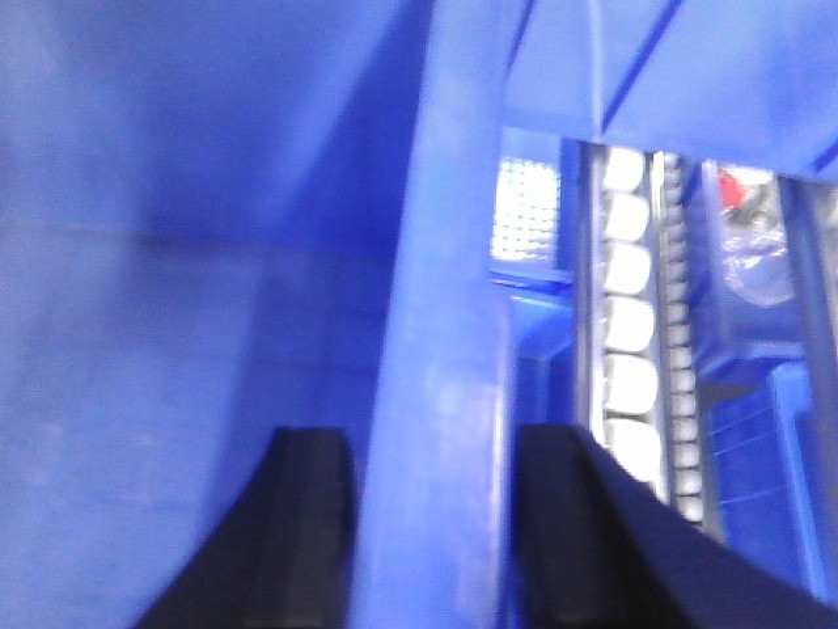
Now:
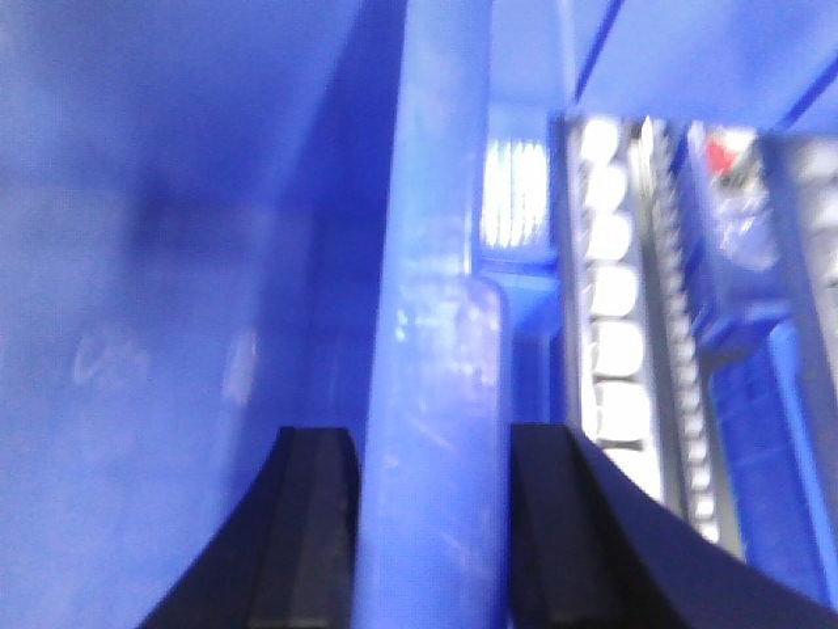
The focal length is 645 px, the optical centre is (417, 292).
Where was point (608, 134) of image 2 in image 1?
[633, 166]
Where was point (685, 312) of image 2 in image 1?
[687, 343]
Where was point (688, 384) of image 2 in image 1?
[685, 415]
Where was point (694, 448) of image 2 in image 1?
[688, 479]
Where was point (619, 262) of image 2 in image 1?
[638, 294]
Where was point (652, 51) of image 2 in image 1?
[685, 87]
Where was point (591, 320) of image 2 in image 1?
[605, 352]
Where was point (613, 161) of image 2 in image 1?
[636, 192]
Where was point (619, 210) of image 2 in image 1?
[642, 242]
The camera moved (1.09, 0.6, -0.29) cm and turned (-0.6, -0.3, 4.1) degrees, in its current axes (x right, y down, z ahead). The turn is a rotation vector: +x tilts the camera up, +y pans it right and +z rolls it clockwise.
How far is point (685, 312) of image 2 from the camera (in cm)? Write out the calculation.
Same point in image 1: (687, 343)
Lens distortion: small
With the camera's turn undone = (687, 343) rotated by (0.6, 0.3, -4.1) degrees = (694, 317)
Disparity in x = 694 − 685 = 9 px, too small to triangulate
Depth by eye ≈ 97.4 cm
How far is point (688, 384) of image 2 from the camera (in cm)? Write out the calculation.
Same point in image 1: (685, 415)
Lens distortion: small
With the camera's turn undone = (685, 415) rotated by (0.6, 0.3, -4.1) degrees = (696, 389)
Disparity in x = 696 − 688 = 8 px, too small to triangulate
Depth by eye ≈ 92.9 cm
